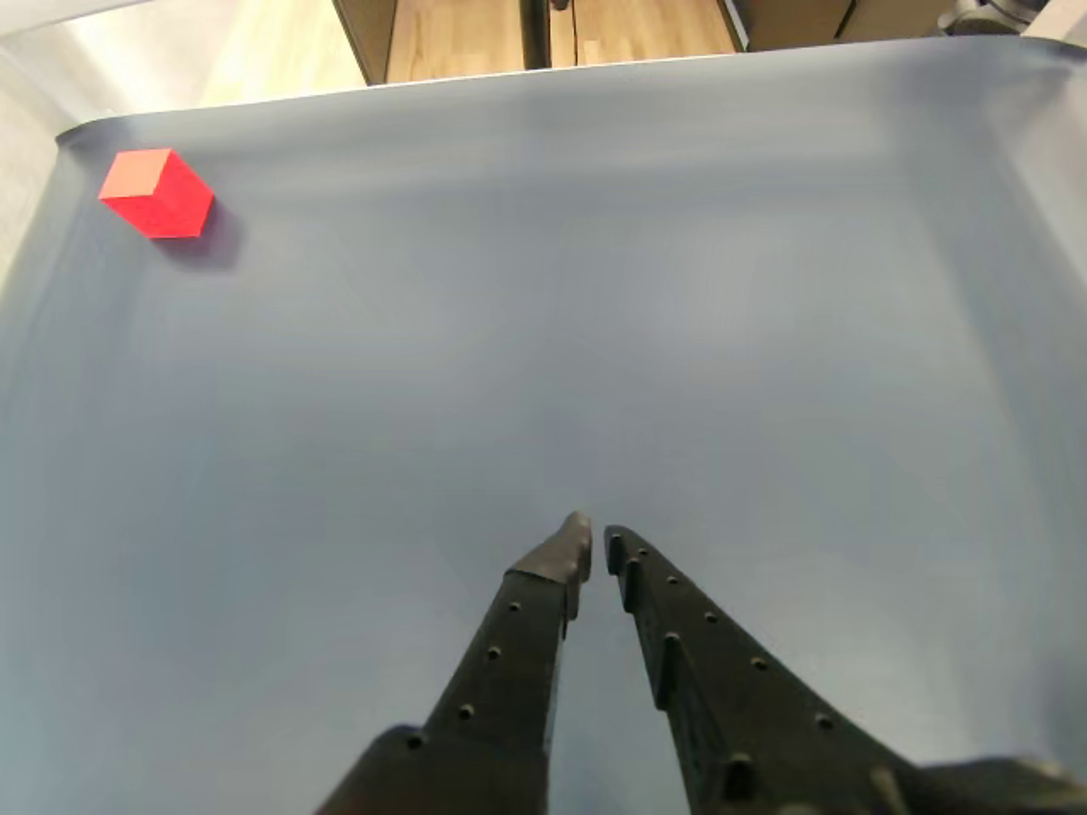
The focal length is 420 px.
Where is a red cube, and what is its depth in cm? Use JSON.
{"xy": [158, 191], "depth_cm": 19.7}
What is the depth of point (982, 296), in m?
0.179
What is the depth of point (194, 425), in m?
0.184
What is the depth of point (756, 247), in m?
0.193
